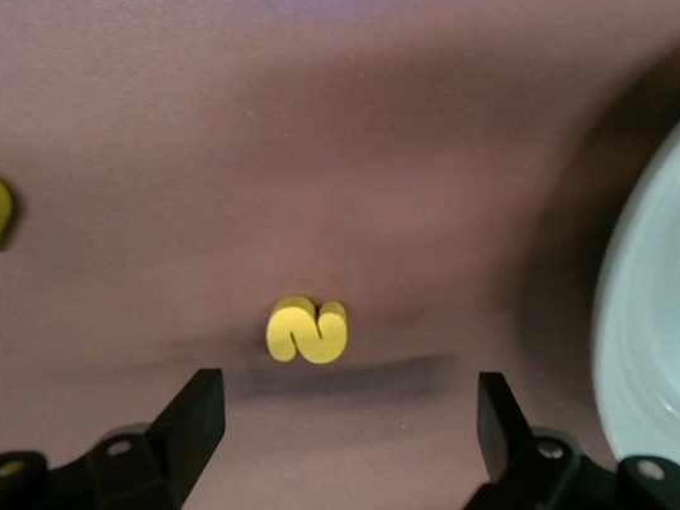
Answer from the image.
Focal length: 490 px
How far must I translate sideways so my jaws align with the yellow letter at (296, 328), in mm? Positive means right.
-17
